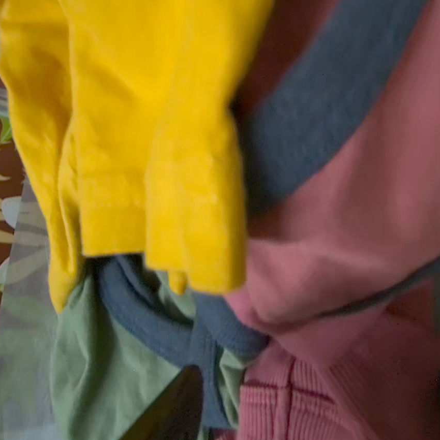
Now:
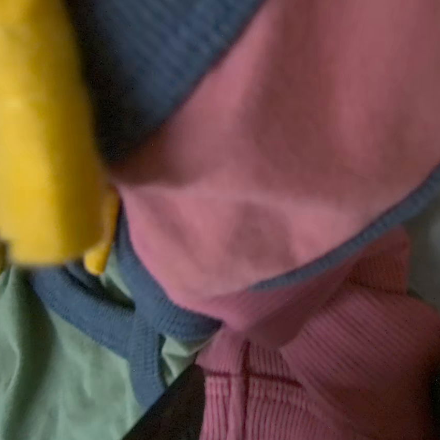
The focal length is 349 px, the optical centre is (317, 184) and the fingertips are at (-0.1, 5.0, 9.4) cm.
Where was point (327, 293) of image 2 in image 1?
[367, 329]
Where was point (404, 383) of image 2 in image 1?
[427, 407]
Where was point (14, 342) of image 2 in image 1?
[84, 347]
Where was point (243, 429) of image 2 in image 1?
[285, 436]
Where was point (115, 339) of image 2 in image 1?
[172, 351]
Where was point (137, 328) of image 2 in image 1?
[196, 342]
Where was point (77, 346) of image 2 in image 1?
[136, 354]
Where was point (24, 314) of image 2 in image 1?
[93, 323]
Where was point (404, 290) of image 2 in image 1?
[429, 329]
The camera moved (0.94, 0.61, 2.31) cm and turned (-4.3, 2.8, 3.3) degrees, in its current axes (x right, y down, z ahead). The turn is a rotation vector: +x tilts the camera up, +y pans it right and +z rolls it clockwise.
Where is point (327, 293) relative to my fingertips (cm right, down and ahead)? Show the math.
Same point in image 1: (367, 329)
Lens distortion: small
With the camera's turn undone = (367, 329) rotated by (4.3, -2.8, -3.3) degrees = (356, 296)
Disparity in x = 356 - 327 = 29 px
Pixels from centre = 356 - 317 = 39 px
Depth = (focal length * move right - pixels from centre * move ahead) / disparity = (349 * 0.94 - 39 * 2.31) / 29 = (328.06 - 90.09) / 29 = 237.97 / 29 = 8.2 cm
Right of the camera: about 0.2 cm
Down from the camera: about 2.4 cm
Offset = (right, down, depth) - fingertips = (0.2, 2.4, 8.2) - (-0.1, 5.0, 9.4) = (0.3, -2.6, -1.2) cm
Would the fingertips close on that exact spot? no
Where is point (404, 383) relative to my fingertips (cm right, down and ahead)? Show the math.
Same point in image 1: (427, 407)
Lens distortion: small, but non-square pixels can throw off triangulation
Depth: about 8.8 cm
Right of the camera: about 2.2 cm
Down from the camera: about 4.7 cm
Offset = (right, down, depth) - fingertips = (2.2, 4.7, 8.8) - (-0.1, 5.0, 9.4) = (2.3, -0.3, -0.6) cm
Would the fingertips close on that exact spot? maybe
